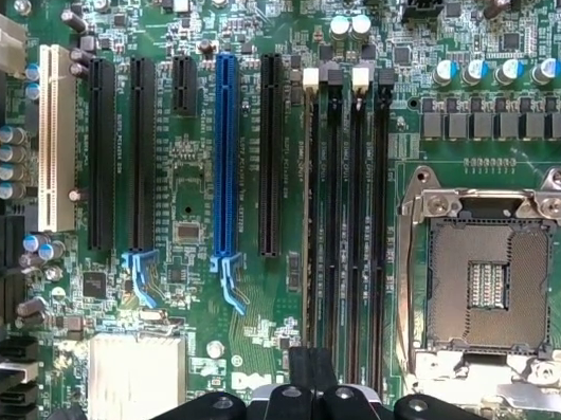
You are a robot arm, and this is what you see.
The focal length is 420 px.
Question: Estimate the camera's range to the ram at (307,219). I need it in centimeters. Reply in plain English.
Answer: From the viewpoint of this photo, the ram at (307,219) is 19.0 centimeters away.

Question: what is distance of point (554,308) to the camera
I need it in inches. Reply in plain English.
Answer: The z-distance from the camera to point (554,308) is 7.1 inches.

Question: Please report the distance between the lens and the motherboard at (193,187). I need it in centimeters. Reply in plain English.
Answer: The distance between the lens and the motherboard at (193,187) is 19.8 centimeters.

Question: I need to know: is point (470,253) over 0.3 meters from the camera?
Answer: No

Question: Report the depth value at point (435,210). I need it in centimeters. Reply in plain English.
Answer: Point (435,210) lies at roughly 18.1 centimeters from the camera.

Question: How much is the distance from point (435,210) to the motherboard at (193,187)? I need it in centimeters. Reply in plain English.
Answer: The 3D distance between point (435,210) and the motherboard at (193,187) comes to 11.0 centimeters.

